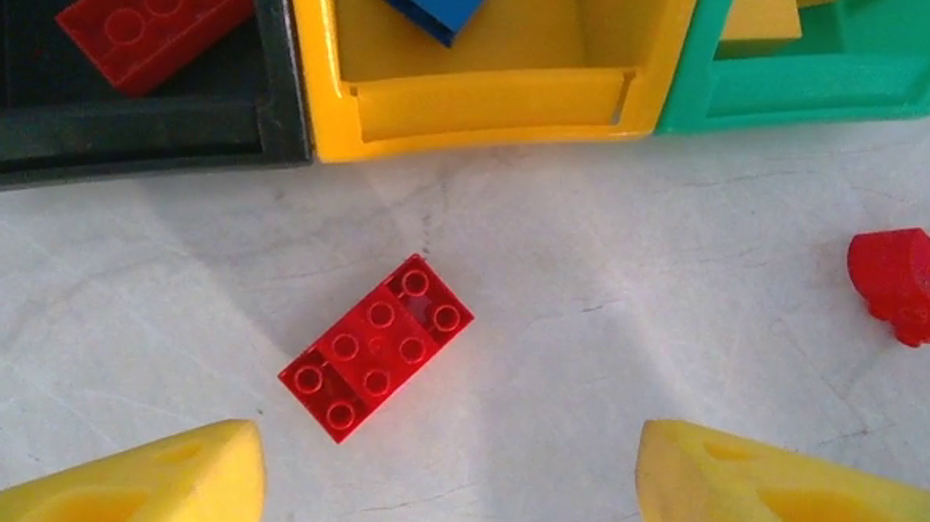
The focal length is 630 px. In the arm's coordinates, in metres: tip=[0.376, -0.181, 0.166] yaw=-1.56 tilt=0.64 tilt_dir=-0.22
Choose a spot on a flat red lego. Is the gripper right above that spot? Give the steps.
Flat red lego: at (379, 347)
Where the gripper would land: (390, 381)
Error right in the picture ≈ -0.004 m
Error up in the picture ≈ 0.012 m
Picture right, in the arm's axes = (cos(yaw), sin(yaw)) = (cos(-1.56), sin(-1.56)) = (0.011, -1.000)
Picture up, in the arm's axes = (-sin(yaw), cos(yaw)) = (1.000, 0.011)
Move = error right × picture right + error up × picture up = -0.004 × (0.011, -1.000) + 0.012 × (1.000, 0.011) = (0.012, 0.004) m
New position = tip + move = (0.376, -0.181) + (0.012, 0.004) = (0.388, -0.177) m
Distance to move = √(0.012² + 0.004²) = 0.013 m
Lined up (within 0.02 m)? 0.013 < 0.02, so yes
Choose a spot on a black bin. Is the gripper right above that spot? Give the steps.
Black bin: at (121, 121)
Where the gripper would land: (390, 381)
Error right in the picture ≈ -0.084 m
Error up in the picture ≈ 0.082 m
Picture right, in the arm's axes = (cos(yaw), sin(yaw)) = (cos(-1.56), sin(-1.56)) = (0.011, -1.000)
Picture up, in the arm's axes = (-sin(yaw), cos(yaw)) = (1.000, 0.011)
Move = error right × picture right + error up × picture up = -0.084 × (0.011, -1.000) + 0.082 × (1.000, 0.011) = (0.081, 0.085) m
New position = tip + move = (0.376, -0.181) + (0.081, 0.085) = (0.457, -0.096) m
Distance to move = √(0.081² + 0.085²) = 0.117 m
Lined up (within 0.02 m)? 0.117 ≥ 0.02, so no
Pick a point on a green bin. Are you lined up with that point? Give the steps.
Green bin: at (854, 81)
Where the gripper would land: (390, 381)
Error right in the picture ≈ 0.168 m
Error up in the picture ≈ 0.105 m
Picture right, in the arm's axes = (cos(yaw), sin(yaw)) = (cos(-1.56), sin(-1.56)) = (0.011, -1.000)
Picture up, in the arm's axes = (-sin(yaw), cos(yaw)) = (1.000, 0.011)
Move = error right × picture right + error up × picture up = 0.168 × (0.011, -1.000) + 0.105 × (1.000, 0.011) = (0.107, -0.167) m
New position = tip + move = (0.376, -0.181) + (0.107, -0.167) = (0.483, -0.348) m
Distance to move = √(0.107² + (-0.167)²) = 0.198 m
Lined up (within 0.02 m)? 0.198 ≥ 0.02, so no
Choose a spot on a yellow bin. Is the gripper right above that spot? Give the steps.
Yellow bin: at (488, 97)
Where the gripper would land: (390, 381)
Error right in the picture ≈ 0.030 m
Error up in the picture ≈ 0.093 m
Picture right, in the arm's axes = (cos(yaw), sin(yaw)) = (cos(-1.56), sin(-1.56)) = (0.011, -1.000)
Picture up, in the arm's axes = (-sin(yaw), cos(yaw)) = (1.000, 0.011)
Move = error right × picture right + error up × picture up = 0.030 × (0.011, -1.000) + 0.093 × (1.000, 0.011) = (0.093, -0.029) m
New position = tip + move = (0.376, -0.181) + (0.093, -0.029) = (0.469, -0.210) m
Distance to move = √(0.093² + (-0.029)²) = 0.097 m
Lined up (within 0.02 m)? 0.097 ≥ 0.02, so no
